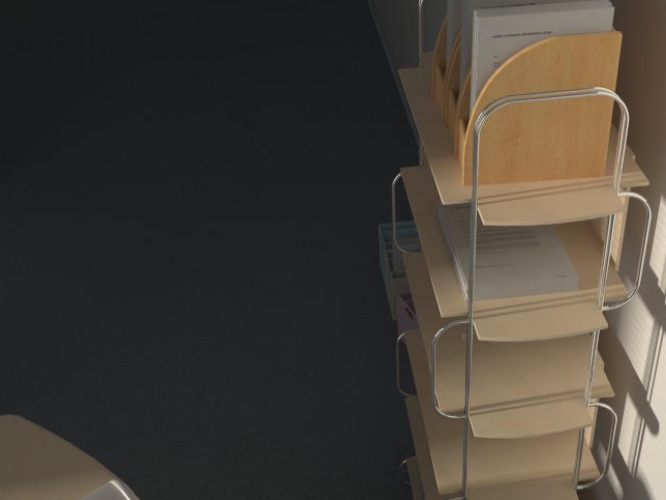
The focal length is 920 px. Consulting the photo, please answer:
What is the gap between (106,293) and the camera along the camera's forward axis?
146 inches

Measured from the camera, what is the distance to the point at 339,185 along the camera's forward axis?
169 inches

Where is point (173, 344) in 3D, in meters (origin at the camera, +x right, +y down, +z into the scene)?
(-0.60, 0.35, 3.43)

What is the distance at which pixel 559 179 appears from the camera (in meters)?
1.60

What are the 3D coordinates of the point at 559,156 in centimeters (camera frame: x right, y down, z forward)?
(39, -16, 158)

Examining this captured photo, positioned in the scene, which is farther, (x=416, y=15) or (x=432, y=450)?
(x=416, y=15)

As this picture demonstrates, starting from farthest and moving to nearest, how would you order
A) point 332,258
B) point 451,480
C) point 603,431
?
1. point 332,258
2. point 603,431
3. point 451,480

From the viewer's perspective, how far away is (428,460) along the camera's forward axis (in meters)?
2.40

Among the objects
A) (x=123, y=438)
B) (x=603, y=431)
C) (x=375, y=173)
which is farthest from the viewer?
(x=375, y=173)

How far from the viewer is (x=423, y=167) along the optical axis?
7.07 ft

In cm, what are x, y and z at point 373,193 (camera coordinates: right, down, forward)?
(19, -26, 421)

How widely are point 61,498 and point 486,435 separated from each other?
89 cm

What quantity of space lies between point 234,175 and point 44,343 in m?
1.34

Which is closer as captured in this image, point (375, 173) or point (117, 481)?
point (117, 481)

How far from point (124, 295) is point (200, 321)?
1.25ft

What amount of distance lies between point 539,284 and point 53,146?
3636mm

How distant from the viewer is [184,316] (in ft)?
11.7

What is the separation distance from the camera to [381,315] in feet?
11.5

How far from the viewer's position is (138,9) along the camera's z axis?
252 inches

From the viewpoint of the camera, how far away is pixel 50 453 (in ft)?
6.61

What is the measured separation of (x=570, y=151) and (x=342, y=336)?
193cm

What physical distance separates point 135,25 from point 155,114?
141 cm
